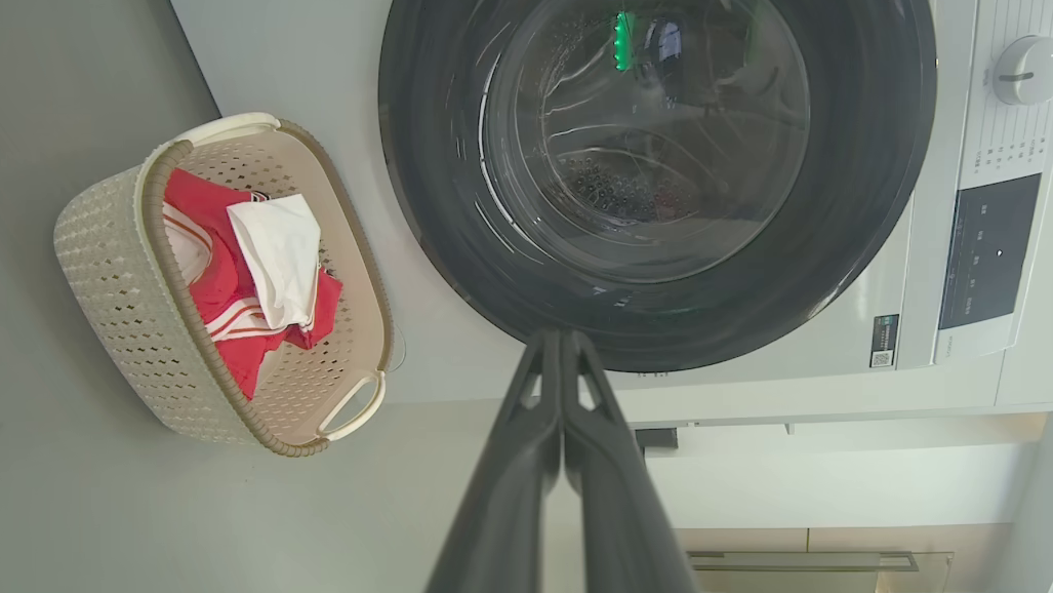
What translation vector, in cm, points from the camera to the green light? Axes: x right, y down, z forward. (7.1, -26.3, 48.1)
